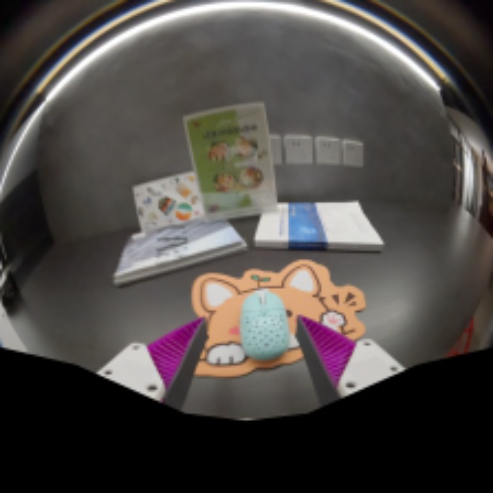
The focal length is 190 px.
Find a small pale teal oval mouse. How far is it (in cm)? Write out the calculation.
Pixel: (265, 326)
Endpoints: (240, 325), (287, 325)
Size in the image = 287 - 240 = 47 px
Actual size ≈ 5.3 cm
Depth = focal length · actual size / size in the image = 190 · 5.3 / 47 = 21.4 cm
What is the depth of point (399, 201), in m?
0.61
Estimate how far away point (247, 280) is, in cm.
32.7
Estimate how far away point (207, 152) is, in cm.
45.7
